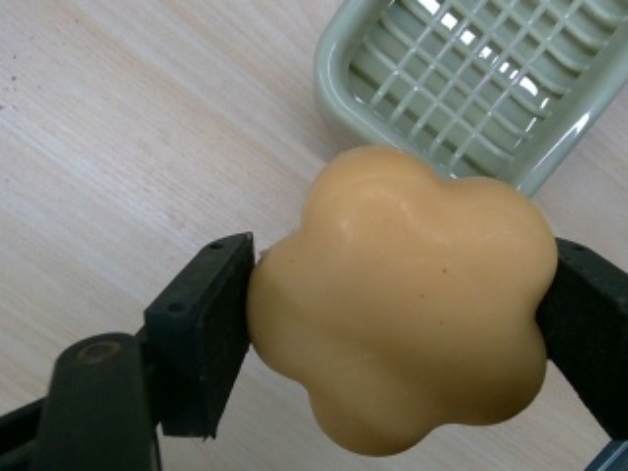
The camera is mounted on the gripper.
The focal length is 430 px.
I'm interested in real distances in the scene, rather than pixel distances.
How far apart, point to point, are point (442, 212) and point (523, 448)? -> Roughly 161 mm
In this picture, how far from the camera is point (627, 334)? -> Roughly 62 mm
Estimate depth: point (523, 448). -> Roughly 181 mm
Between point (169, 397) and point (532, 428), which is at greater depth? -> Point (532, 428)
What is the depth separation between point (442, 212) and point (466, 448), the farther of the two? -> Roughly 107 mm
